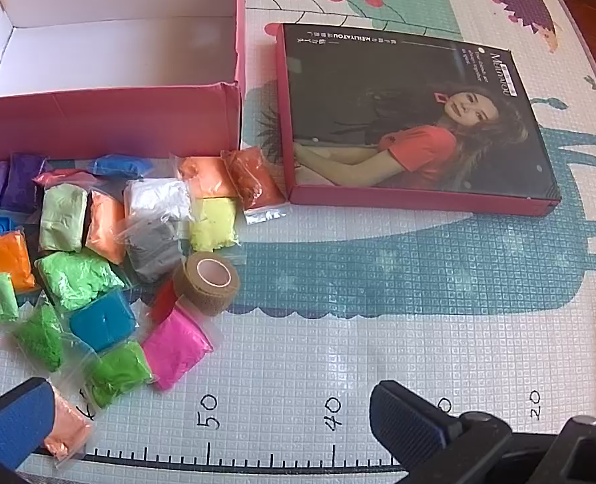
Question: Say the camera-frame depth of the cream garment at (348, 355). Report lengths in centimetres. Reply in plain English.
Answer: I don't see any cream garment in this image.

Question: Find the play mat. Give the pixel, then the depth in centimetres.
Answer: (409, 307), 43.7cm

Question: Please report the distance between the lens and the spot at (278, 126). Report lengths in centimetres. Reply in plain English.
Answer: The depth is 49.2cm.

